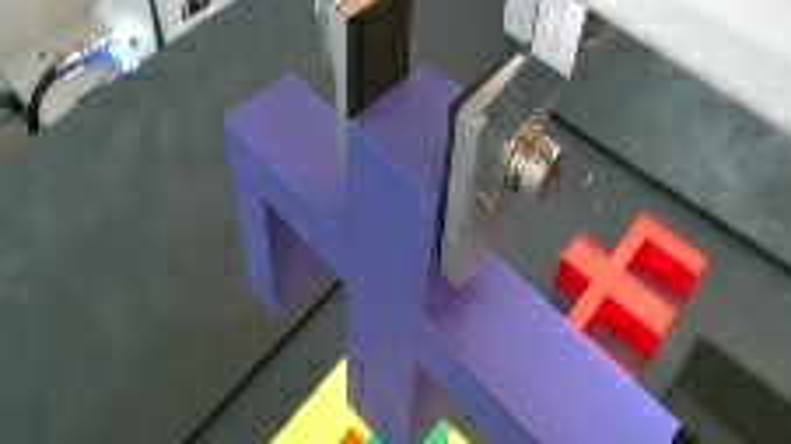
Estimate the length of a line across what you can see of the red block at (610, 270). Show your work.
Physical size ~ 11.4 cm
Edge pixels: (567, 245), (676, 309)
Apparent size = sqrt((676 - 567)**2 + (309 - 245)**2) = 126 px
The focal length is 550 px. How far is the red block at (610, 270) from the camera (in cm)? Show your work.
Distance = focal length * physical size / apparent size = 550 * 11.4 / 126 = 49.8 cm
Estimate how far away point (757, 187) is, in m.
0.540
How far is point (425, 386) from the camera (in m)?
0.188
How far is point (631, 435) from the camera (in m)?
0.146
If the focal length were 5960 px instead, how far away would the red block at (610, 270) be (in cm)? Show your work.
Distance = focal length * physical size / apparent size = 5960 * 11.4 / 126 = 539.2 cm
